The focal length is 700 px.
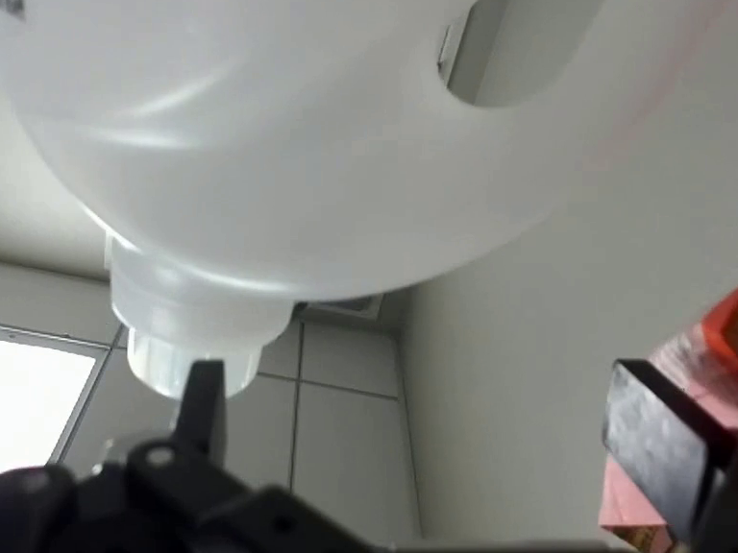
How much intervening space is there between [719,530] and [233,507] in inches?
2.46

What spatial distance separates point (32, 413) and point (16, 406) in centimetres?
4.8

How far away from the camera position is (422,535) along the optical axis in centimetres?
177.0

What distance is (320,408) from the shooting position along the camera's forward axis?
6.840 feet

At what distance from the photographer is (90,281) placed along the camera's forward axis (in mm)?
2423

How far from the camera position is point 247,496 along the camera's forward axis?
0.095 meters

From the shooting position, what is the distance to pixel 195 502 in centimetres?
9.8

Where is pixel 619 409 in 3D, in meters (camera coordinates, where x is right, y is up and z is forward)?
(0.054, -0.029, 0.162)

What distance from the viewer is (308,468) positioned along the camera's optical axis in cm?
186.0

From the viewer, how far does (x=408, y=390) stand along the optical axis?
86.15 inches

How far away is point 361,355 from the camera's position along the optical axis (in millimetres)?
2386

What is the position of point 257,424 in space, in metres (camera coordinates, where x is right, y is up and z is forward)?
(-0.317, -0.420, 1.955)

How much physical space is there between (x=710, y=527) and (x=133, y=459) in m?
0.082

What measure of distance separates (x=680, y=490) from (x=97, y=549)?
105 millimetres

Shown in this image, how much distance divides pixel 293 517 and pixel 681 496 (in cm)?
8.3

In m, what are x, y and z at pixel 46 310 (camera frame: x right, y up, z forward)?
(-1.060, -0.111, 2.208)

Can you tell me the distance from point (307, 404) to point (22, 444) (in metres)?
0.800

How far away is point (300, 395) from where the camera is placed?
6.929 ft
